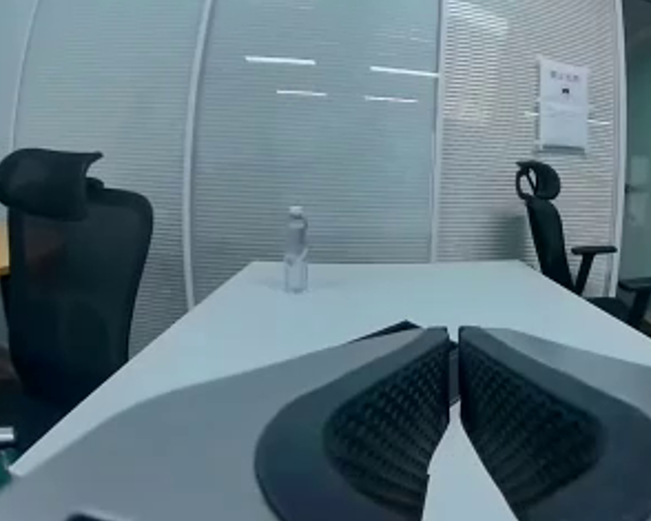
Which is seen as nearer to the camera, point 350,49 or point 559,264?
point 559,264

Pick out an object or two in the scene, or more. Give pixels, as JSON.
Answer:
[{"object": "clear bottle", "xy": [295, 251]}]

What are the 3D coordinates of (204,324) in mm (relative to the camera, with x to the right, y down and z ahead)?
(-264, 143, 782)

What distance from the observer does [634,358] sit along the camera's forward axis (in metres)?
0.452

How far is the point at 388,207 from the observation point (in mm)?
1448

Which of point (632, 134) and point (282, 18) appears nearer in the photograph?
point (282, 18)

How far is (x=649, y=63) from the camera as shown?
128.5 centimetres

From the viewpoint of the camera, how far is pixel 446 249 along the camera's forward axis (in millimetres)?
1475

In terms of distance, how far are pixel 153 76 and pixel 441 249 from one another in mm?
1530

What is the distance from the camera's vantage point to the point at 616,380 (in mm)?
62

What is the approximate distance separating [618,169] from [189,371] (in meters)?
1.985

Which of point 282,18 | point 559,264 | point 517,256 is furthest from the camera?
point 517,256

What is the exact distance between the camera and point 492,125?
130.8 cm

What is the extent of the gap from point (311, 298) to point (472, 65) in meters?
1.234

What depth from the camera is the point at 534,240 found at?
1320mm

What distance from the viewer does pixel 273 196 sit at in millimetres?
1480

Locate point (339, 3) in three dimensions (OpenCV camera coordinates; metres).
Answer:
(-0.015, -1.121, 1.240)

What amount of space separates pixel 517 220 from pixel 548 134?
0.473 m
